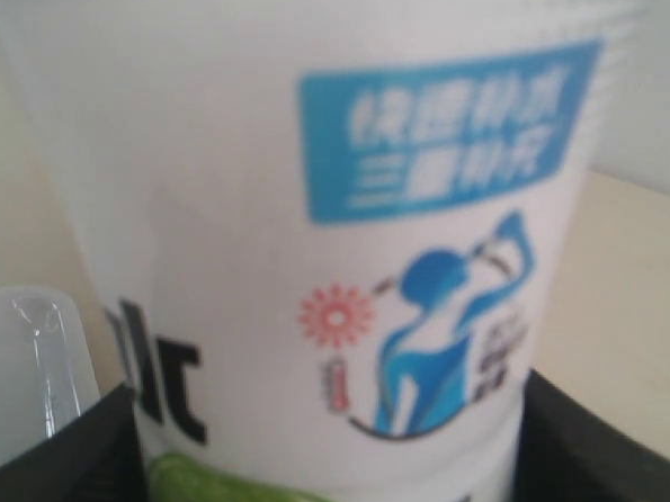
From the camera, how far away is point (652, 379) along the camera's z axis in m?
0.196

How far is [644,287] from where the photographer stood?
24.5cm

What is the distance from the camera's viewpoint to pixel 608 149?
13.51 inches

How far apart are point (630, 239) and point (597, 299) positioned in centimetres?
6.3

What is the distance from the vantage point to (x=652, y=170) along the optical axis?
0.327m

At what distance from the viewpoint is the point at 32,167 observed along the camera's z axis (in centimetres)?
35.0

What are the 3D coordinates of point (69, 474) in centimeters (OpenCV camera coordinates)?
(-3.3, 2.8, 7.0)

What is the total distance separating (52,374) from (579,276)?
0.217m

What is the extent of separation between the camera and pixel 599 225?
0.962 feet

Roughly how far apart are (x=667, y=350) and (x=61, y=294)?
0.776 ft

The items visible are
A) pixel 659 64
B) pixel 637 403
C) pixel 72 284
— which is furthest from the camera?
pixel 659 64

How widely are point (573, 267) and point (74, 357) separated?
21.3 centimetres

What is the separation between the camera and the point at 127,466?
0.272 ft

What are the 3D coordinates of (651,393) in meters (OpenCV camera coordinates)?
(0.106, 0.048, 0.191)

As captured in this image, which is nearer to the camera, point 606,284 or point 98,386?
point 98,386

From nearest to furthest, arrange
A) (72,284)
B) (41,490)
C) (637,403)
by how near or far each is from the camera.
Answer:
(41,490) < (637,403) < (72,284)

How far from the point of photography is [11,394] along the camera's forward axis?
0.615 ft

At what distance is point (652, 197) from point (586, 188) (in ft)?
0.115

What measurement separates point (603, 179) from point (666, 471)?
309 millimetres

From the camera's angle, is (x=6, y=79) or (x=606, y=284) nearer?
(x=606, y=284)

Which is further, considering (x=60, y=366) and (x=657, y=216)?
(x=657, y=216)

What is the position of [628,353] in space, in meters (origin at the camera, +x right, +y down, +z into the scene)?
(0.107, 0.038, 0.208)

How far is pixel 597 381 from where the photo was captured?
0.641ft
